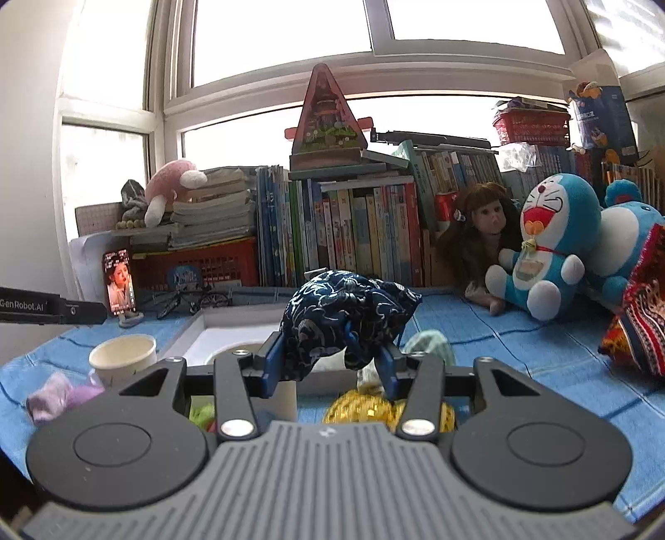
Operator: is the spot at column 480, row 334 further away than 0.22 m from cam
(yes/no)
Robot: Yes.
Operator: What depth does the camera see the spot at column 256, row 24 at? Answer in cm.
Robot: That's 78.8 cm.
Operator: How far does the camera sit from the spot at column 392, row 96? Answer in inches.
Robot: Somewhere near 30.6 in.
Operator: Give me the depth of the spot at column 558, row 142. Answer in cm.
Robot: Depth: 58.4 cm.
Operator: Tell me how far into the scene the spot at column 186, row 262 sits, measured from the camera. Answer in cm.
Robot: That's 68.6 cm.
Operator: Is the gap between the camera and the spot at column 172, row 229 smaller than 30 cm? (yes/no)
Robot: No.
